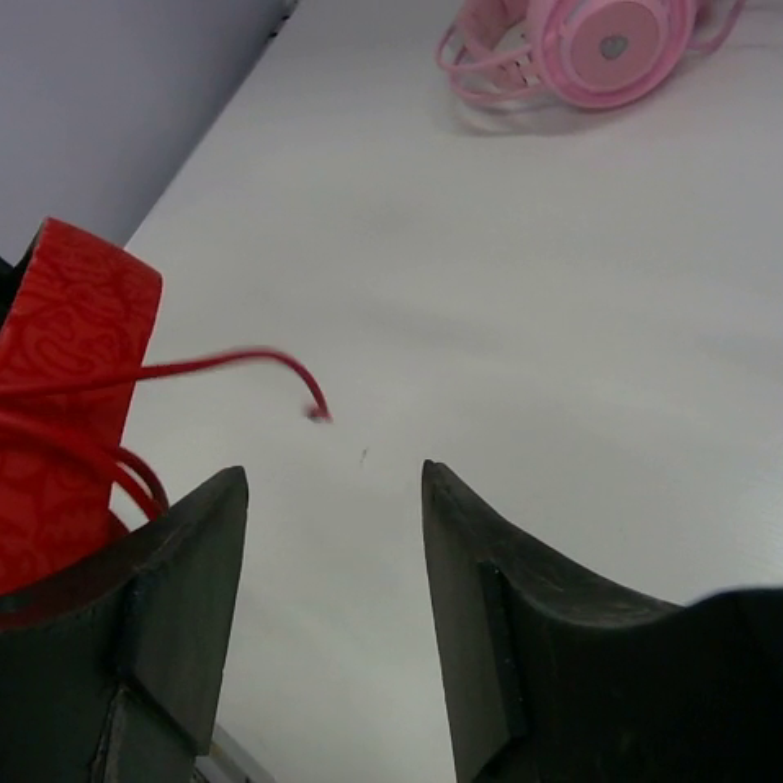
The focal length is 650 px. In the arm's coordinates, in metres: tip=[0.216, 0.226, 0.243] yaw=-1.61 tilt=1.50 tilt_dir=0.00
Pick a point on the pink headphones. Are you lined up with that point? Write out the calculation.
Pink headphones: at (602, 54)
Spot straight below the gripper: (574, 669)
Error right in the picture ≈ 0.107 m
Error up in the picture ≈ 0.348 m
Picture right, in the arm's axes = (cos(yaw), sin(yaw)) = (cos(-1.61), sin(-1.61)) = (-0.039, -0.999)
Picture up, in the arm's axes = (-sin(yaw), cos(yaw)) = (0.999, -0.039)
Move = error right × picture right + error up × picture up = 0.107 × (-0.039, -0.999) + 0.348 × (0.999, -0.039) = (0.343, -0.120) m
Goal = tip + move = (0.216, 0.226) + (0.343, -0.120) = (0.559, 0.106) m
Distance to move = √(0.343² + (-0.120)²) = 0.363 m
Lined up (within 0.02 m)? 0.363 ≥ 0.02, so no
